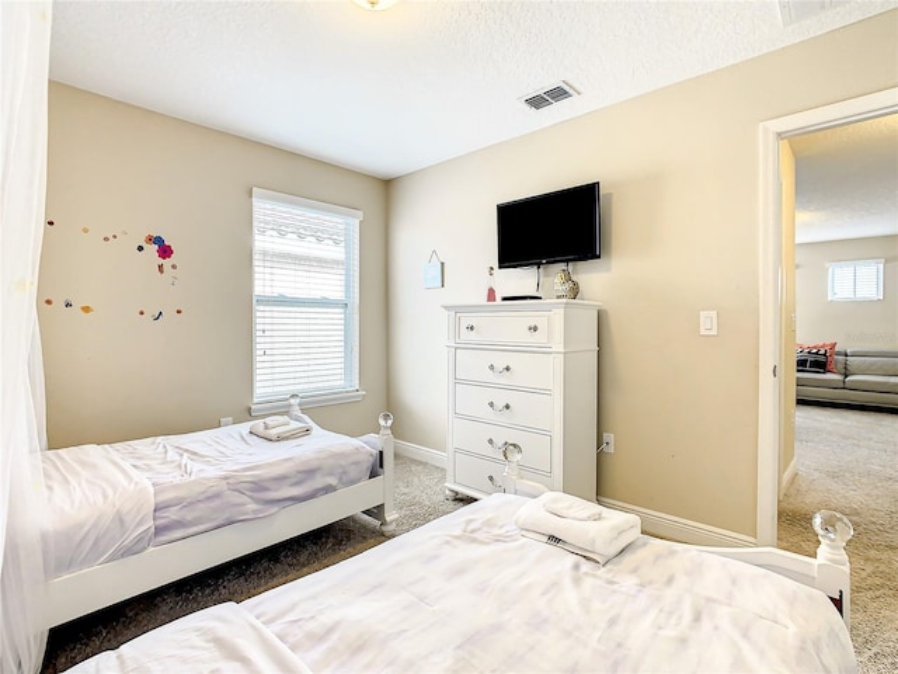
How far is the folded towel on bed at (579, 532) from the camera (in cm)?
128.2
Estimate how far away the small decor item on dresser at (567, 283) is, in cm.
292.2
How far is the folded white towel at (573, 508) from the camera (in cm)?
138.0
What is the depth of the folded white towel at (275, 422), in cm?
269.5
